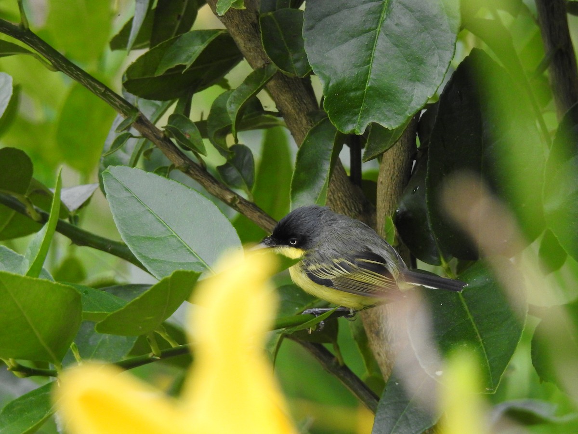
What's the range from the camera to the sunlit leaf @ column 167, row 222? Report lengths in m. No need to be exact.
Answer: 0.41
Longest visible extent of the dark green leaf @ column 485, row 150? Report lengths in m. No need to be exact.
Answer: 0.10
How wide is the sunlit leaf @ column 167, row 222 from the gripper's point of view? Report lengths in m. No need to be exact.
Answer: 0.04
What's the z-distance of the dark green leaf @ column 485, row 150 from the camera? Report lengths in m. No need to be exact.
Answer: 0.45
